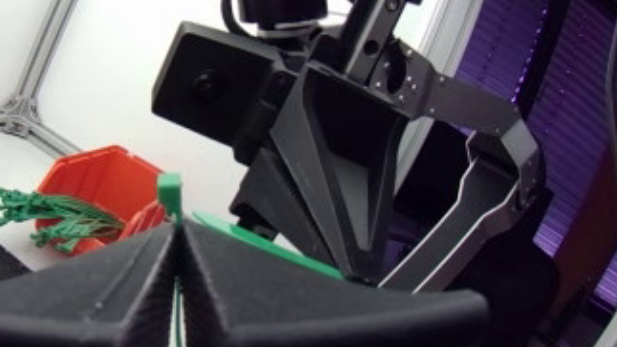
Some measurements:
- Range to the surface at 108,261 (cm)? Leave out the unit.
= 6.8
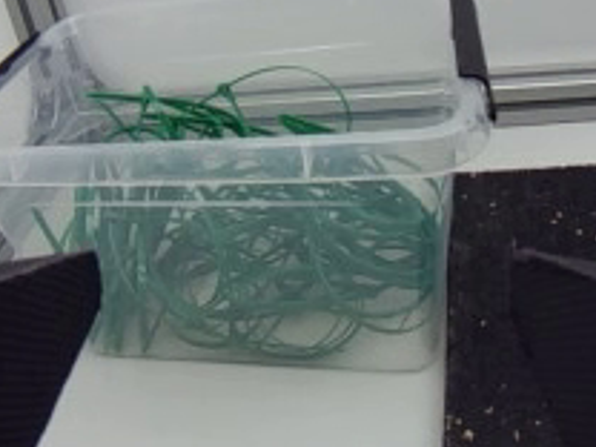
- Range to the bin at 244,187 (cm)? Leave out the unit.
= 27.5
